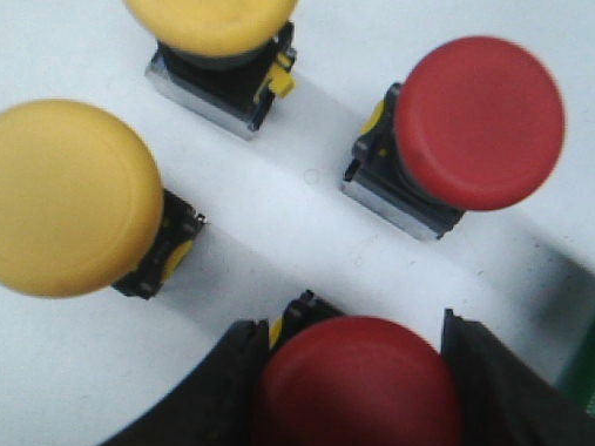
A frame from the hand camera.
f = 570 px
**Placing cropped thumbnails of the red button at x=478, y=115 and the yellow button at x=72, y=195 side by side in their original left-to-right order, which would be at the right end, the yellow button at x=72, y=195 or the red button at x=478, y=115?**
the red button

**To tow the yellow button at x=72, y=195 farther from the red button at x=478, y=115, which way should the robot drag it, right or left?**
left

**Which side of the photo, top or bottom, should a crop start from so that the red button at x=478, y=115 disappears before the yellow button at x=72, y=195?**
top

